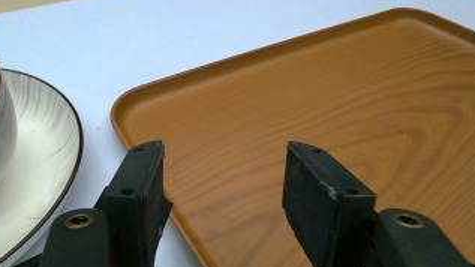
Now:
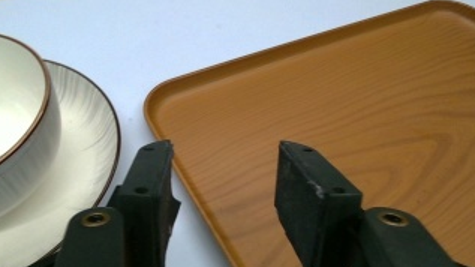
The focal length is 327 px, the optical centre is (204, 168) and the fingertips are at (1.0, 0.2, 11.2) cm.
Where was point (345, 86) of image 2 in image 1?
[317, 87]
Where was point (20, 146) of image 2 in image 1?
out of view
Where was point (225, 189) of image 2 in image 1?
[197, 192]
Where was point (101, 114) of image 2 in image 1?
[64, 121]
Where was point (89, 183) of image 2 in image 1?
[49, 192]
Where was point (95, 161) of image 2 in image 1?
[56, 169]
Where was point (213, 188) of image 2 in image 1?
[184, 191]
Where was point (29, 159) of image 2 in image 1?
out of view
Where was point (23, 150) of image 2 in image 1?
out of view
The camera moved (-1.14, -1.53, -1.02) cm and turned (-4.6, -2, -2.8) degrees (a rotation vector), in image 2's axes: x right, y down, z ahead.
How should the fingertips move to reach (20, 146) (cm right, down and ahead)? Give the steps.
In image 1: out of view, so can't triangulate
Depth ≈ 13.9 cm
Right of the camera = (x − centre x) × depth / focal length = (20 − 204) × 13.9 / 327 = -7.8 cm
Down from the camera = (y − centre y) × depth / focal length = (146 − 168) × 13.9 / 327 = -0.9 cm
From the fingertips = (right, down, depth) − fingertips = (-7.8, -0.9, 13.9) − (1.0, 0.2, 11.2) = (-8.8, -1.1, 2.7) cm
Would closing now pinch that exact spot? no
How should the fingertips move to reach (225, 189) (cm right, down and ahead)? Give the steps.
In image 1: (197, 192)
Lens distortion: small
Corrected for the turn = (197, 192) rotated by (4.6, 2, 2.8) degrees = (208, 166)
Shift in y = 166 − 189 = -23 px
Pixels from centre = 166 − 168 = -2 px
Depth = (focal length × move down − pixels from centre × move ahead) / shift = (327 × (-1.53) − (-2) × (-1.02)) / (-23) = (-500.31 − 2.04) / (-23) = -502.35 / (-23) = 21.8 cm
Right of the camera = (x − centre x) × depth / focal length = (225 − 204) × 21.8 / 327 = 1.4 cm
Down from the camera = (y − centre y) × depth / focal length = (189 − 168) × 21.8 / 327 = 1.4 cm
From the fingertips = (right, down, depth) − fingertips = (1.4, 1.4, 21.8) − (1.0, 0.2, 11.2) = (0.4, 1.2, 10.6) cm
Would closing now pinch that exact spot? no
